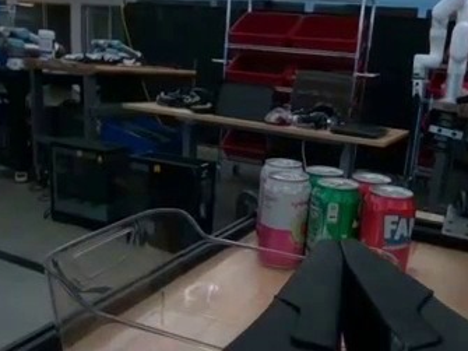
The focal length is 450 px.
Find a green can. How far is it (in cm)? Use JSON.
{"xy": [333, 199], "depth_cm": 54.8}
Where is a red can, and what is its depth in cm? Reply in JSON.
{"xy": [389, 206], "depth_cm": 53.3}
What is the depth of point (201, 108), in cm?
299.3
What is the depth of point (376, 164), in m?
3.383
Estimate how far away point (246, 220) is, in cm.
72.6
